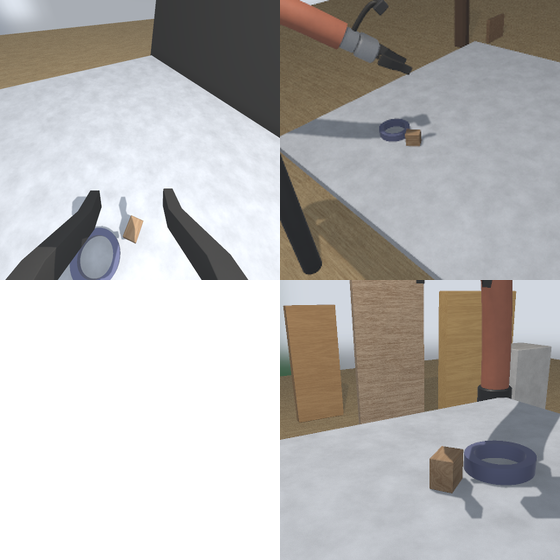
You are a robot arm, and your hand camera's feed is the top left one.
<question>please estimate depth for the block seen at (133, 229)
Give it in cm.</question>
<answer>It's about 32.4 centimeters away.</answer>
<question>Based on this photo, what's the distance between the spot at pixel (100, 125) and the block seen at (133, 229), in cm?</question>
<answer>Roughly 39.6 centimeters.</answer>
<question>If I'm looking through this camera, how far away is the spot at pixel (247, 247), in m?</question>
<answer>The spot at pixel (247, 247) sits about 0.352 meters away.</answer>
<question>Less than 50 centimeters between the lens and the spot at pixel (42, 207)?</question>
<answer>yes</answer>
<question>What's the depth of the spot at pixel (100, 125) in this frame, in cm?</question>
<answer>It's 58.2 centimeters away.</answer>
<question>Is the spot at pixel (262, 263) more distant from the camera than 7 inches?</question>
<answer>yes</answer>
